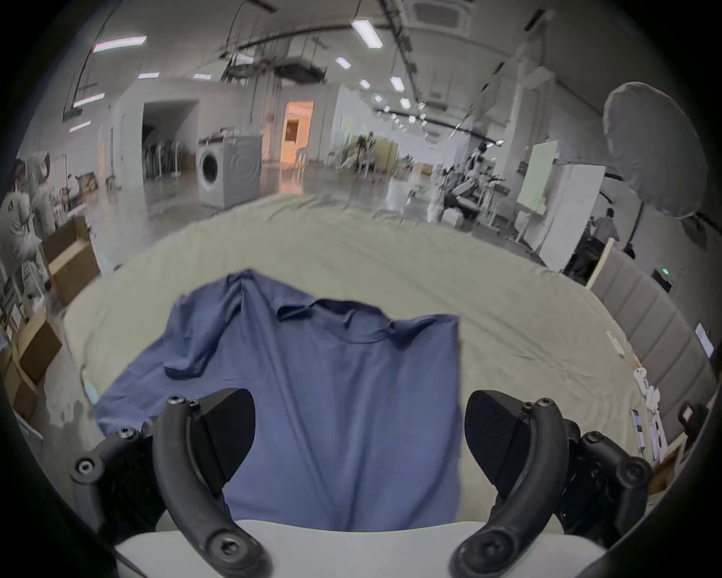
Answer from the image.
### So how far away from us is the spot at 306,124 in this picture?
~569.1 cm

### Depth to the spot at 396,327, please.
~32.1 cm

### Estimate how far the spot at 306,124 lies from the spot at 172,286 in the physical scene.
~788.5 cm

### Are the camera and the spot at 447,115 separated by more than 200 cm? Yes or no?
yes

